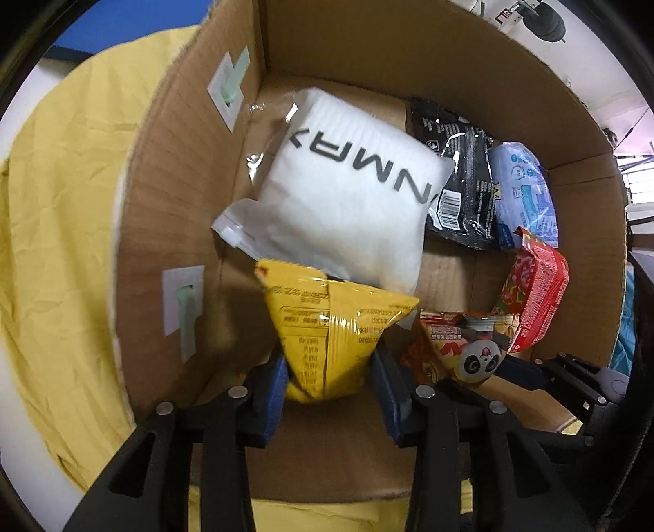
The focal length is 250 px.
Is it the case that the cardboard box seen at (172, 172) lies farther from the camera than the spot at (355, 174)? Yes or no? No.
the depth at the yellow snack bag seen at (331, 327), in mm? Approximately 99mm.
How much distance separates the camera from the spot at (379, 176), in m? Approximately 0.109m.
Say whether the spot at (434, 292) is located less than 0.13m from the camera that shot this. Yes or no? No.
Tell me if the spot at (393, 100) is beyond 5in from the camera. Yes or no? Yes.
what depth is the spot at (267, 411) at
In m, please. Approximately 0.069m.
